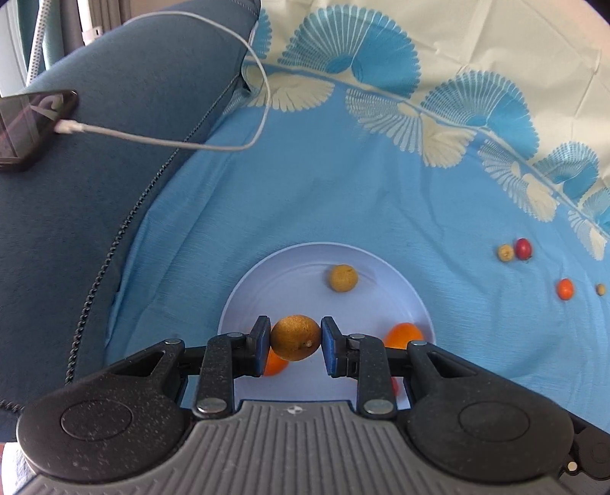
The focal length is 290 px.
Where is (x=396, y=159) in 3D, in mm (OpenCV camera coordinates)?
(142, -138, 375)

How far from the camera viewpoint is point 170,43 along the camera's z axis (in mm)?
229

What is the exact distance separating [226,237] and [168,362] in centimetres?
21.0

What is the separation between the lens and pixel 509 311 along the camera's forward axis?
29.2 centimetres

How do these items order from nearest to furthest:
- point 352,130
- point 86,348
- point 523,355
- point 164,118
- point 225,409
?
1. point 225,409
2. point 86,348
3. point 164,118
4. point 523,355
5. point 352,130

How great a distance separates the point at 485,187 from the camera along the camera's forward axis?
40.3 centimetres

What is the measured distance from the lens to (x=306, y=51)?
15.88 inches

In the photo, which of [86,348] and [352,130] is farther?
[352,130]

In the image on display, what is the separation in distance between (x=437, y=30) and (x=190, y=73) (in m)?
0.420

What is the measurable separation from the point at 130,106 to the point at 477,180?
1.660 ft

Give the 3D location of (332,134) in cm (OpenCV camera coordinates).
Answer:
(5.1, -17.6, 38.8)

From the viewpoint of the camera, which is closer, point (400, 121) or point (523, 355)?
point (523, 355)

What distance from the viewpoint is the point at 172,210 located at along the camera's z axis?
0.909ft

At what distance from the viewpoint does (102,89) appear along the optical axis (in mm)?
165

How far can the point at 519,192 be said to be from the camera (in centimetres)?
42.0

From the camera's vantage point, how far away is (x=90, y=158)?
0.159 m

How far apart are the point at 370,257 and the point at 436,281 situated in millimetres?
95

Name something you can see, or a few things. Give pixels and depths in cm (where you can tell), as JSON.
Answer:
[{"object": "phone", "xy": [27, 122]}, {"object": "plate", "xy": [397, 274], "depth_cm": 26.3}, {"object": "blue sheet", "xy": [343, 198], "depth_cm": 32.5}, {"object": "brown fruit", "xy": [296, 338], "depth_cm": 12.9}]
